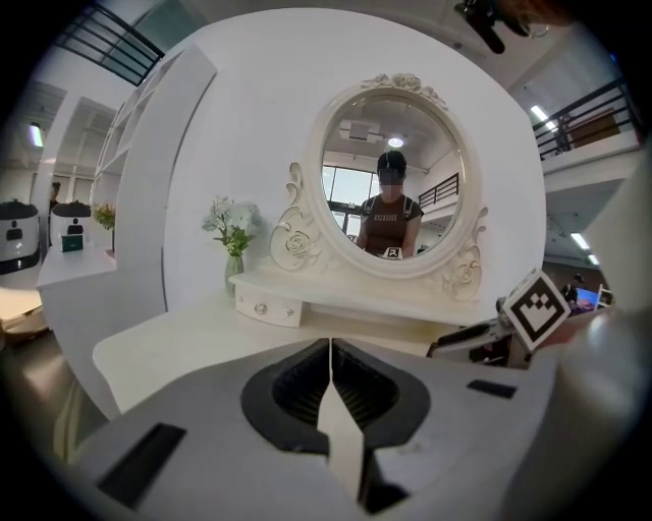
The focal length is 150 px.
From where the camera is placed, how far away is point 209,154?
43.7cm

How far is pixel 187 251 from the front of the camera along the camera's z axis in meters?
0.484

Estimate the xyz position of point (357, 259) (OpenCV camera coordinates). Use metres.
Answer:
(0.075, -0.003, 0.394)

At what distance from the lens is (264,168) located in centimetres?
40.3

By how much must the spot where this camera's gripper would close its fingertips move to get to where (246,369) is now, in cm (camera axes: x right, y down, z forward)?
(-4.8, 0.0, -5.0)

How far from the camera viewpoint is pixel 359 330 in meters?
0.366

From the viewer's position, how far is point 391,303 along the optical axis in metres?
0.342

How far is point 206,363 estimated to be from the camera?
17.2 cm

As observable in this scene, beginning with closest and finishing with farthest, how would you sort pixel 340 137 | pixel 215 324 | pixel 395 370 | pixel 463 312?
1. pixel 395 370
2. pixel 215 324
3. pixel 463 312
4. pixel 340 137

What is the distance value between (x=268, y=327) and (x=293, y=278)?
15.2 centimetres

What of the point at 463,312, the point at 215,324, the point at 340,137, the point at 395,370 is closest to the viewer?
the point at 395,370

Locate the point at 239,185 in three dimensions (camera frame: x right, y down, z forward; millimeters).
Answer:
(-285, -244, 426)

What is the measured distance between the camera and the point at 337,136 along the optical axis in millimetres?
392

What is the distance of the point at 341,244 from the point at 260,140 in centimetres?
43.7

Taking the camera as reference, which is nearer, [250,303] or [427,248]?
[250,303]

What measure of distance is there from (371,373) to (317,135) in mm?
507

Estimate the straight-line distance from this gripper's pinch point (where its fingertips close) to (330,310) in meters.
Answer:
0.328

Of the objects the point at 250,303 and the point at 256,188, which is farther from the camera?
the point at 256,188

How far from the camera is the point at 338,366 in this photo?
0.090m

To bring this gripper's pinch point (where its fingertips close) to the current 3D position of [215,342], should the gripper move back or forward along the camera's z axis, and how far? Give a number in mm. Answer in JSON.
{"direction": "forward", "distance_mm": 112}

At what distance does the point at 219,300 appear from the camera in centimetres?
36.1

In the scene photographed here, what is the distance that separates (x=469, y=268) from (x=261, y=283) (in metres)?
0.576

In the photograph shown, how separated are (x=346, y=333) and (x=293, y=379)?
0.309m

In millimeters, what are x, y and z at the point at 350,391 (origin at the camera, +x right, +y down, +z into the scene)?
(14, 82, 79)

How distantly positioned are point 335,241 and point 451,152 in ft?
1.619

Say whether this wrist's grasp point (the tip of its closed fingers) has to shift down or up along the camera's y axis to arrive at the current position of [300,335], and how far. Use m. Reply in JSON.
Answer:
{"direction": "down", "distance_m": 0.106}

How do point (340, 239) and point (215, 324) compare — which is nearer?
point (215, 324)
